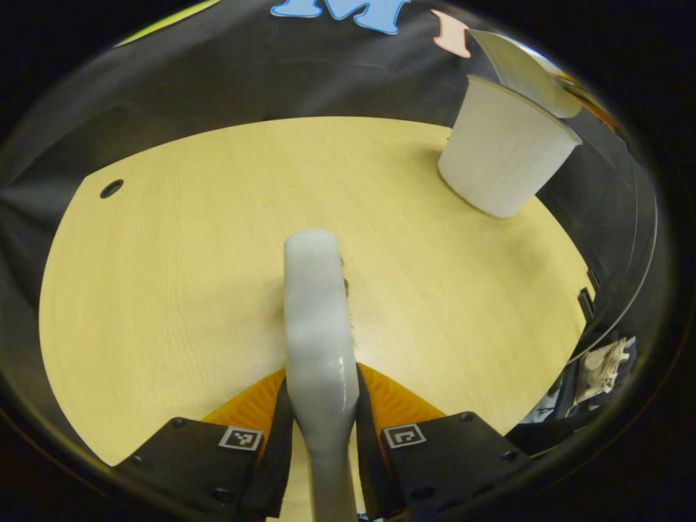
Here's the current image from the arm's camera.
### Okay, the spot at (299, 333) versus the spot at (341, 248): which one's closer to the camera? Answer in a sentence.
The spot at (299, 333) sits closer.

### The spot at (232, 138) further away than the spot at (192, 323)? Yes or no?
yes

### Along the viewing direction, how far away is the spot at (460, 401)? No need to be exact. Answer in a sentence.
I'd say 198 mm.

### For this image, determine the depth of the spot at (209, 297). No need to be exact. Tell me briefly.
Around 217 mm.

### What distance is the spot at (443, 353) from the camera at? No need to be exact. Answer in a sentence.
Its depth is about 229 mm.

